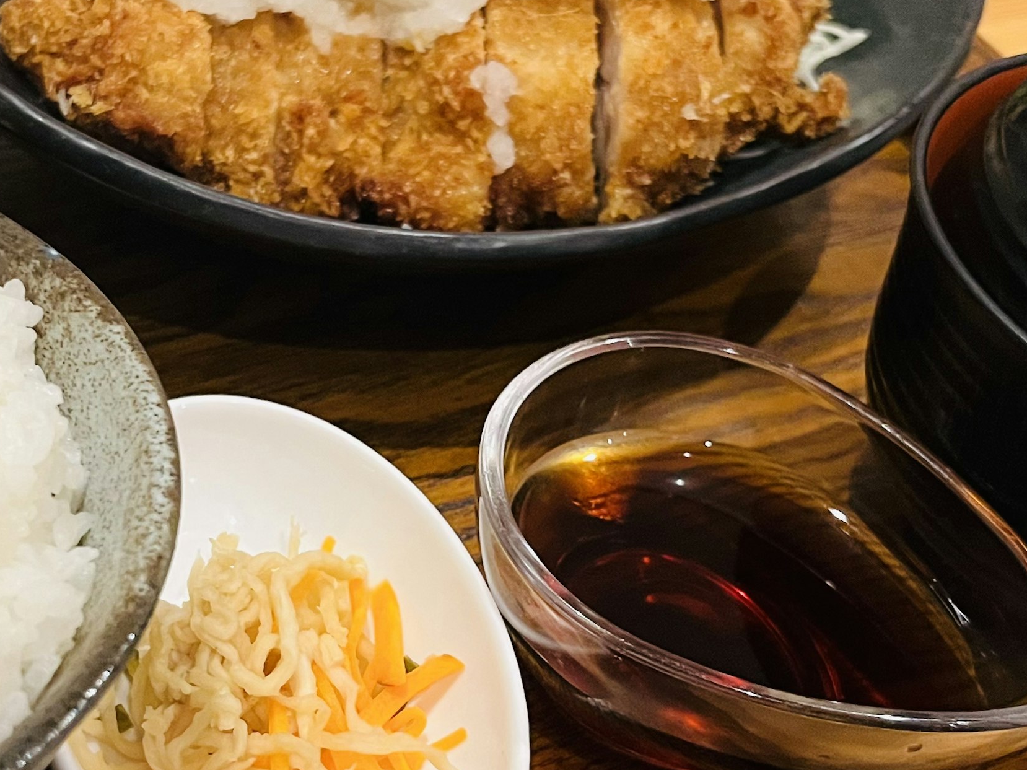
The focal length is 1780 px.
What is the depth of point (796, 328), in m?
0.339
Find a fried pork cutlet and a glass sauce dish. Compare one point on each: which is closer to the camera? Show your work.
Fried pork cutlet: at (430, 103), depth ≈ 32.8 cm
Glass sauce dish: at (761, 572), depth ≈ 27.9 cm
Compare the depths: 27.9 < 32.8
Closer to the camera: glass sauce dish
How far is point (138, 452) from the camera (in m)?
0.214
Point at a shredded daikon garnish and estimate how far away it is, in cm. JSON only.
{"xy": [275, 726], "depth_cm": 24.3}
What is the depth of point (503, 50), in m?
0.330
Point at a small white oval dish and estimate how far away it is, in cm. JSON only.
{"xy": [438, 615], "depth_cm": 26.8}
